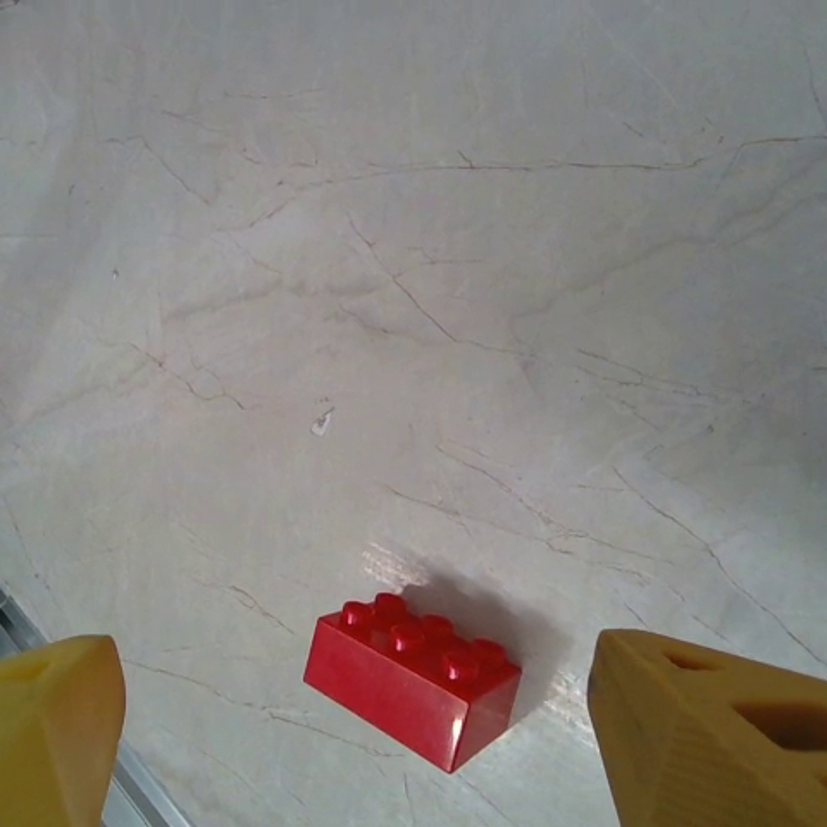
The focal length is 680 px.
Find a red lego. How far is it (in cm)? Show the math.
Position in the image: (438, 690)
Edges: (325, 617), (505, 728)
Size in pixels = sqrt((505 - 325)**2 + (728 - 617)**2) = 211 px
Actual size ~ 5.5 cm
Depth = focal length * actual size / size in pixels = 680 * 5.5 / 211 = 17.7 cm
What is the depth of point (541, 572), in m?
0.18
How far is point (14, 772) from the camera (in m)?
0.07
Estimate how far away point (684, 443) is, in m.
0.16
